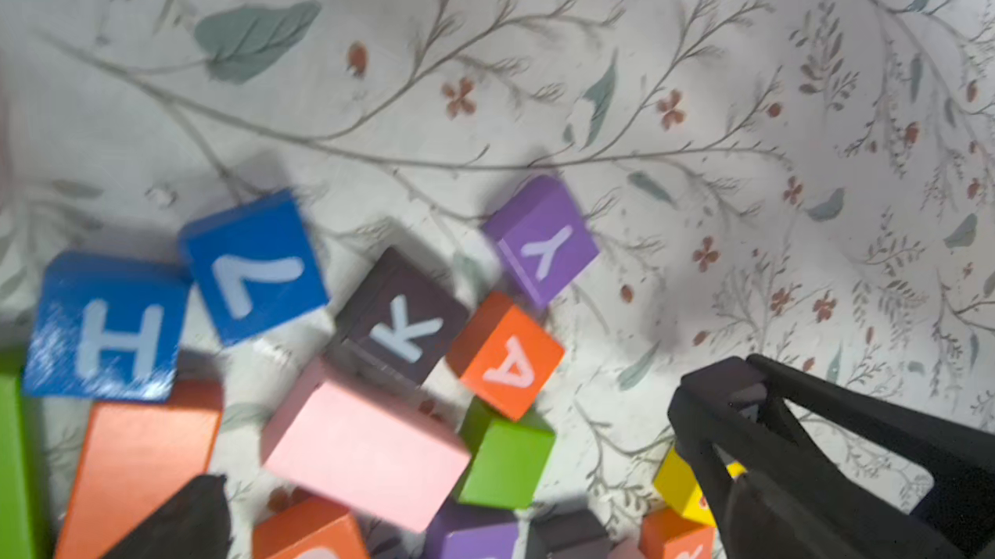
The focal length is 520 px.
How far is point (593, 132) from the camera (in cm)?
18.8
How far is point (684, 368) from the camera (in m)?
0.231
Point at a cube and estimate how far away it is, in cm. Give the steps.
Location: (248, 252)
Opposite edges: (231, 208), (275, 327)
Size in the image = √((275 - 231)² + (327 - 208)²) = 127 px
True size ≈ 3.1 cm
Distance = focal length × true size / size in the image = 520 × 3.1 / 127 = 12.7 cm
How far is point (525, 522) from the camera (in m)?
0.209
